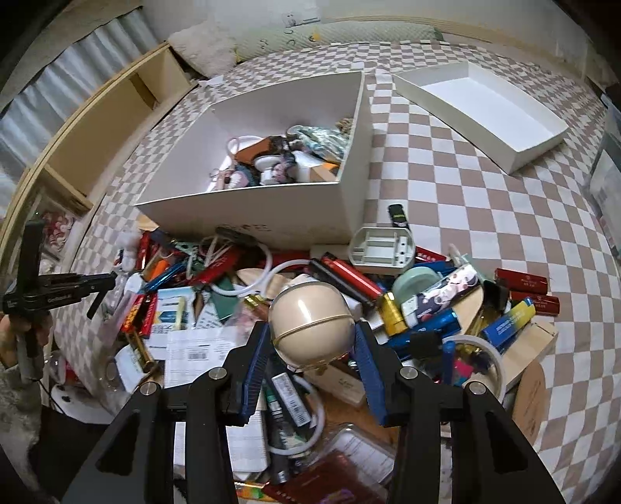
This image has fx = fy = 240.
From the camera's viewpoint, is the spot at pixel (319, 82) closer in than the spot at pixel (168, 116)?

Yes

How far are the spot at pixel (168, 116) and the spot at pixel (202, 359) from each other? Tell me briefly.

Straight line: 94.6cm.

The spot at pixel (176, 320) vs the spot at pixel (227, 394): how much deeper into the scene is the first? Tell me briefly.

by 17.5cm

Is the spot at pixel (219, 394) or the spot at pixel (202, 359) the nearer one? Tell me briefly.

The spot at pixel (219, 394), by the look of it.

